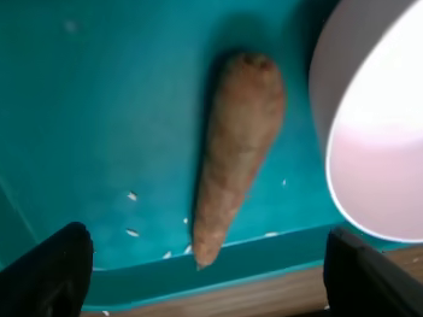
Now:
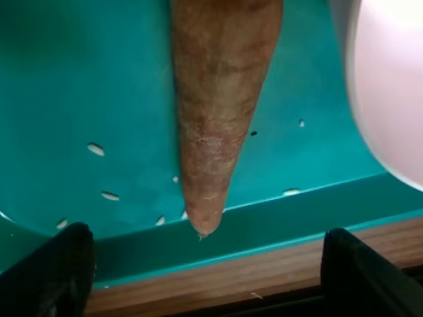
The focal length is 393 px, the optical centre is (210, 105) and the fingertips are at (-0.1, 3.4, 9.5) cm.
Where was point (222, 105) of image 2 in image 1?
[240, 170]
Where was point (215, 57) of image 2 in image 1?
[242, 141]
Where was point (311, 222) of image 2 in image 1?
[281, 259]
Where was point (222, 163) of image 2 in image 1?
[230, 210]
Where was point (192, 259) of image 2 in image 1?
[186, 288]
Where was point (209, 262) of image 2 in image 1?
[199, 290]
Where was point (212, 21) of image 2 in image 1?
[244, 119]
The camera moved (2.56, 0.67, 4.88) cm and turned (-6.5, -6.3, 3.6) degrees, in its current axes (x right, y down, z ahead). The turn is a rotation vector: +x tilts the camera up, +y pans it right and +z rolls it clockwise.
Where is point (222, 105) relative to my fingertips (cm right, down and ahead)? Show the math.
In image 1: (240, 170)
Lens distortion: small
Without the rotation = (240, 170) rotated by (6.5, 6.3, -3.6) degrees = (286, 122)
Parallax in x = 286 - 222 = 64 px
Pixels from centre = 286 - 210 = 76 px
Depth = (focal length * move right - pixels from centre * move ahead) / parallax = (393 * 2.56 - 76 * 4.88) / 64 = (1006.08 - 370.88) / 64 = 635.2 / 64 = 9.9 cm
Right of the camera = (x - centre x) * depth / focal length = (222 - 210) * 9.9 / 393 = 0.3 cm
Down from the camera = (y - centre y) * depth / focal length = (105 - 105) * 9.9 / 393 = 0.0 cm
From the fingertips = (right, down, depth) - fingertips = (0.3, 0.0, 9.9) - (-0.1, 3.4, 9.5) = (0.4, -3.4, 0.4) cm
Is that point where the fingertips would close? no
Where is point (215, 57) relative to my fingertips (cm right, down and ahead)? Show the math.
In image 1: (242, 141)
Lens distortion: small
Without the rotation = (242, 141) rotated by (6.5, 6.3, -3.6) degrees = (287, 93)
Parallax in x = 287 - 215 = 72 px
Pixels from centre = 287 - 210 = 77 px
Depth = (focal length * move right - pixels from centre * move ahead) / parallax = (393 * 2.56 - 77 * 4.88) / 72 = (1006.08 - 375.76) / 72 = 630.32 / 72 = 8.8 cm
Right of the camera = (x - centre x) * depth / focal length = (215 - 210) * 8.8 / 393 = 0.1 cm
Down from the camera = (y - centre y) * depth / focal length = (57 - 105) * 8.8 / 393 = -1.1 cm
From the fingertips = (right, down, depth) - fingertips = (0.1, -1.1, 8.8) - (-0.1, 3.4, 9.5) = (0.2, -4.5, -0.7) cm
Is that point where the fingertips would close? no
